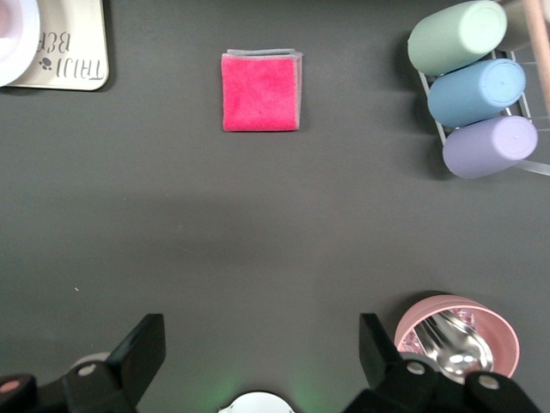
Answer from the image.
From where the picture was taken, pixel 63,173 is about 590 millimeters away.
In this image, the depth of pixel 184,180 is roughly 578 millimeters.
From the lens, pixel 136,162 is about 575 millimeters away.
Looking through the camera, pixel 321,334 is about 642 millimeters away.
